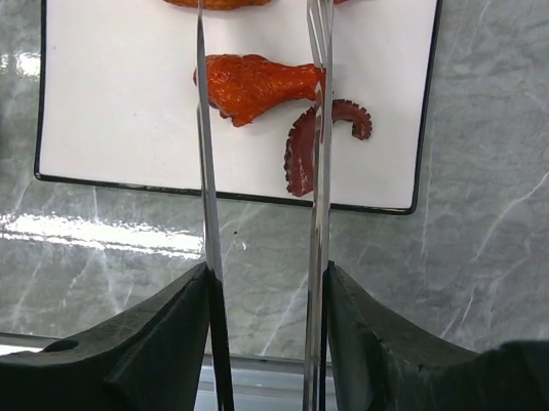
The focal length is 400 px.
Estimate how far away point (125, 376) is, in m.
0.070
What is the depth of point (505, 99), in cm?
24.0
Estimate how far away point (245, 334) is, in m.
0.263
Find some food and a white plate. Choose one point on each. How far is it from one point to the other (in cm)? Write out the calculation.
Food: at (247, 84), depth: about 20.4 cm
White plate: at (117, 114), depth: about 22.4 cm
Gap in the image plane: about 7.5 cm
Depth gap = 22.4 - 20.4 = 2.0 cm
Total distance = sqrt(gap in the image plane^2 + depth gap^2) = sqrt(7.5^2 + 2.0^2) = 7.8 cm
